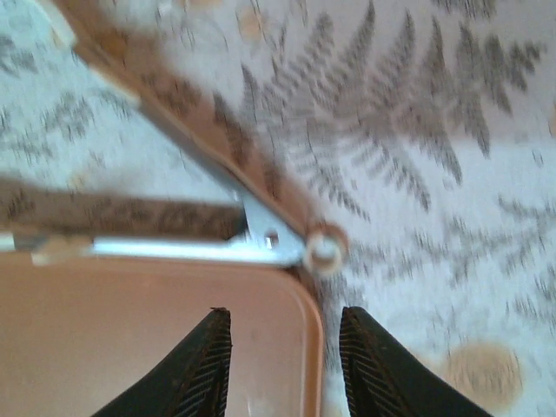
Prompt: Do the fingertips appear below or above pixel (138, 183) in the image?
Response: below

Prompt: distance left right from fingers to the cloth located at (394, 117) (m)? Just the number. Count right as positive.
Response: 0.053

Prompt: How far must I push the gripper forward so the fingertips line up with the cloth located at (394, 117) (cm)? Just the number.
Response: 9.3

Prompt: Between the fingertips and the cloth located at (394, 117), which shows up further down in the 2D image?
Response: the fingertips

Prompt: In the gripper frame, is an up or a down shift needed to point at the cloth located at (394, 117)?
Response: up

